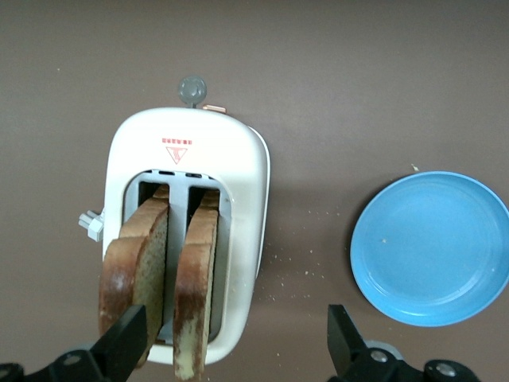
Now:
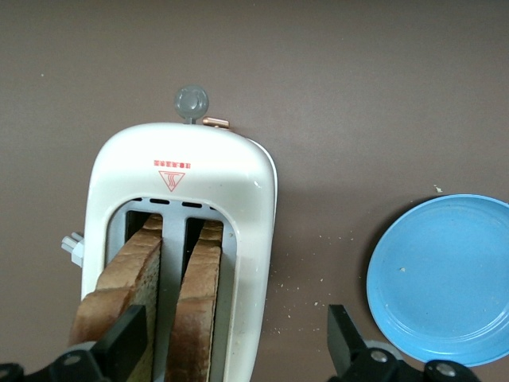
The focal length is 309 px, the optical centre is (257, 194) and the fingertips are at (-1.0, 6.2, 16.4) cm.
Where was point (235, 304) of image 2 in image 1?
[230, 258]
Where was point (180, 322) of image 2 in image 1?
[185, 258]
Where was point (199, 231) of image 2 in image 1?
[200, 200]
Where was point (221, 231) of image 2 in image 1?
[218, 199]
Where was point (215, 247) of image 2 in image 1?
[213, 211]
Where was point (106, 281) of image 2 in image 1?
[127, 231]
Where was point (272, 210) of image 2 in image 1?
[264, 182]
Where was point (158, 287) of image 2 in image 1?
[166, 245]
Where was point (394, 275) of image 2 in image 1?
[375, 246]
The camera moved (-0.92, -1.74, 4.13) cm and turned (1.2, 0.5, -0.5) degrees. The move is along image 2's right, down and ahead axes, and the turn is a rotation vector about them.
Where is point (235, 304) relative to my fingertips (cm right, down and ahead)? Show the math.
In image 1: (230, 258)
Lens distortion: small
With the camera's turn undone = (230, 258) rotated by (-1.2, -0.5, 0.5) degrees = (227, 265)
Shift in y = 265 - 304 = -39 px
Pixels from centre = 265 - 194 = 71 px
Depth = (focal length * move down - pixels from centre * move ahead) / shift = (309 * (-1.74) - 71 * 4.13) / (-39) = (-537.66 - 293.23) / (-39) = -830.89 / (-39) = 21.3 cm
Right of the camera = (x - centre x) * depth / focal length = (235 - 257) * 21.3 / 309 = -1.5 cm
Down from the camera = (y - centre y) * depth / focal length = (304 - 194) * 21.3 / 309 = 7.6 cm
Offset = (right, down, depth) - fingertips = (-1.5, 7.6, 21.3) - (-1.0, 6.2, 16.4) = (-0.5, 1.4, 4.9) cm
Would closing now pinch that exact spot? no
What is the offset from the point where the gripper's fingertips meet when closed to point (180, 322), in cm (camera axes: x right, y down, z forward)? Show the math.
In image 1: (185, 258)
Lens distortion: small
With the camera's turn undone = (185, 258) rotated by (-1.2, -0.5, 0.5) degrees = (181, 264)
Shift in y = 264 - 322 = -58 px
Pixels from centre = 264 - 194 = 70 px
Depth = (focal length * move down - pixels from centre * move ahead) / shift = (309 * (-1.74) - 70 * 4.13) / (-58) = (-537.66 - 289.1) / (-58) = -826.76 / (-58) = 14.3 cm
Right of the camera = (x - centre x) * depth / focal length = (180 - 257) * 14.3 / 309 = -3.6 cm
Down from the camera = (y - centre y) * depth / focal length = (322 - 194) * 14.3 / 309 = 5.9 cm
Offset = (right, down, depth) - fingertips = (-3.6, 5.9, 14.3) - (-1.0, 6.2, 16.4) = (-2.6, -0.3, -2.1) cm
Would closing now pinch that exact spot? maybe
